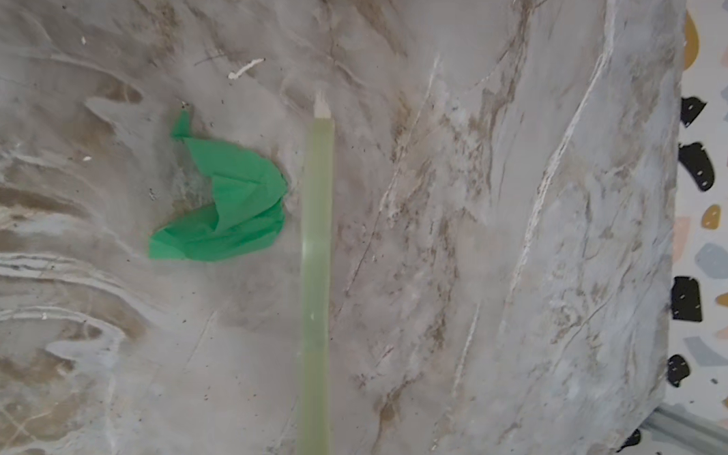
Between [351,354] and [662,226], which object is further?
[662,226]

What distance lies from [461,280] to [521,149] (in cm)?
9.4

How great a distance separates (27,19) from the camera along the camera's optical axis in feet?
0.518

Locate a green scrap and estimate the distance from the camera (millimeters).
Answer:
(226, 204), 190 millimeters

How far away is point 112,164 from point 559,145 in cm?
30.5

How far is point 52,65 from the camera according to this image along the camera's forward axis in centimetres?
16.4

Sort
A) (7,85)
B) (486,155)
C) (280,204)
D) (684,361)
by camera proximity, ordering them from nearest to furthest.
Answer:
(7,85) → (280,204) → (486,155) → (684,361)

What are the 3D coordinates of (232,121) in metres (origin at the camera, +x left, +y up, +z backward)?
(0.061, 0.044, -0.209)

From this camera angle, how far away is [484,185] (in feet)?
1.051

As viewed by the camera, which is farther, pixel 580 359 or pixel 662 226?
pixel 662 226

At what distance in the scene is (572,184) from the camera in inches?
15.08

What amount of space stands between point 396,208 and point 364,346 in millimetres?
80

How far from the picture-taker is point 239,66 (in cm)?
20.7

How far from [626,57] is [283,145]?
30.5 centimetres

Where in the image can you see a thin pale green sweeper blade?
[315,310]

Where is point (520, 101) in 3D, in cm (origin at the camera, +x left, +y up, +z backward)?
(-10.0, 7.5, -32.7)

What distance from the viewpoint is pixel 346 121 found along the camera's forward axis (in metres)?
0.245

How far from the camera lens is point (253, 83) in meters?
0.212

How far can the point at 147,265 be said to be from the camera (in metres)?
0.193
